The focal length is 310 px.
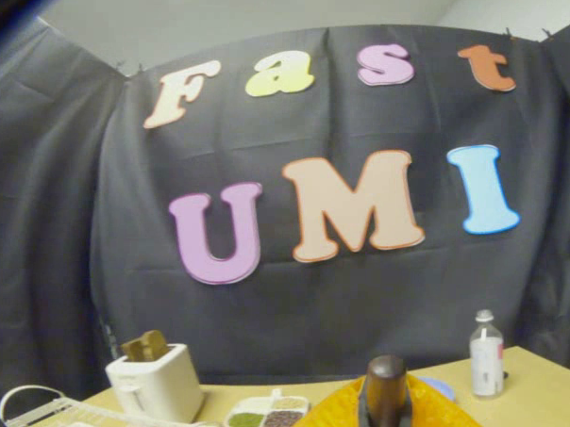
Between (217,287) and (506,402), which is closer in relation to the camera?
(506,402)

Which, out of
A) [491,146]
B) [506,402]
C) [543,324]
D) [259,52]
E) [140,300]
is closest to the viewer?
[506,402]

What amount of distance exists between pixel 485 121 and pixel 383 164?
0.40 m

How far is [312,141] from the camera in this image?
0.91 m

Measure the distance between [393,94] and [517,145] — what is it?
0.45 m

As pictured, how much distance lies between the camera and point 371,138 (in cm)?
87.7

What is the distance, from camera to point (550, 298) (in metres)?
0.61

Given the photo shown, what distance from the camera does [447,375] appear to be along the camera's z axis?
529 millimetres

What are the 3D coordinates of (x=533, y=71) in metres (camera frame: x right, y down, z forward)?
(0.845, -0.695, 0.776)

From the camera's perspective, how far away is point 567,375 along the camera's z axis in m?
0.33

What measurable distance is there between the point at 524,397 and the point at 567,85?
120.9 centimetres

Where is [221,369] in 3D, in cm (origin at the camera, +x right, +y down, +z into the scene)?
(-23.6, 53.0, 83.9)

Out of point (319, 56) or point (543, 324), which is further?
point (319, 56)

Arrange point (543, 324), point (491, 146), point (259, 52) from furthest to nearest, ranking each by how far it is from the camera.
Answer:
point (259, 52) > point (491, 146) > point (543, 324)

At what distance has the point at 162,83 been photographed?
1.10m

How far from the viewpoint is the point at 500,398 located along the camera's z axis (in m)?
0.36

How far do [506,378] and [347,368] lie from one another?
45.3 centimetres

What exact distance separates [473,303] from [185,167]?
0.99 metres

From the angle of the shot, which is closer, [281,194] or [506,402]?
[506,402]

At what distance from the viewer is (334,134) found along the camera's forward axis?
905 millimetres

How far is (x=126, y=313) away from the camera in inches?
36.68

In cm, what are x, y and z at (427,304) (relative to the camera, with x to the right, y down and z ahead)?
(37.7, 28.4, 73.5)

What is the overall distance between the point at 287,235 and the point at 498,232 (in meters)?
0.61
